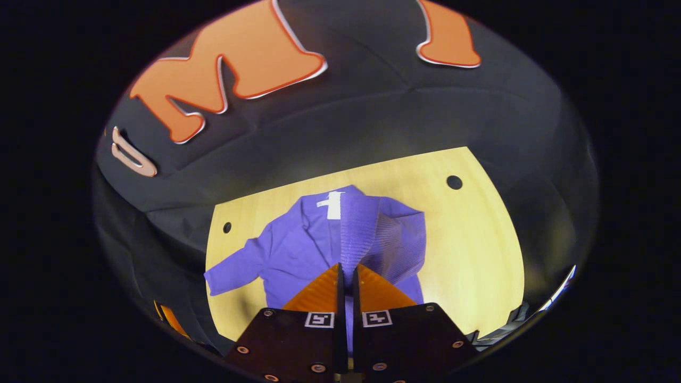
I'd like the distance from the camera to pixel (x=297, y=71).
The camera is separated from pixel (x=297, y=71) by 18.1 cm.
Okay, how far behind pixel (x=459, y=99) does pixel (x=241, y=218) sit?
The depth gap between pixel (x=459, y=99) and the farther pixel (x=241, y=218) is 31.7 cm.
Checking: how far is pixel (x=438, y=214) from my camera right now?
Pixel (x=438, y=214) has a depth from the camera of 41.1 cm.
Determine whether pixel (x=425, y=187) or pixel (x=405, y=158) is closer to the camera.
Between pixel (x=425, y=187) and pixel (x=405, y=158), the lens is nearest to pixel (x=425, y=187).
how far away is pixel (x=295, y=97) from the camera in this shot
Pixel (x=295, y=97) is at a depth of 23.5 cm.
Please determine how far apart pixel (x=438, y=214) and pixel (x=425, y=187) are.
Straight-line distance, pixel (x=438, y=214) to pixel (x=425, y=187): 10.1 cm.
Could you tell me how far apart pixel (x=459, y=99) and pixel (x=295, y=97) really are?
The distance separating pixel (x=459, y=99) and pixel (x=295, y=97) is roughly 35.9 cm.
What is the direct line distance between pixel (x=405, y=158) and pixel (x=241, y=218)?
Pixel (x=241, y=218) lies at a distance from pixel (x=405, y=158) of about 65.6 cm.
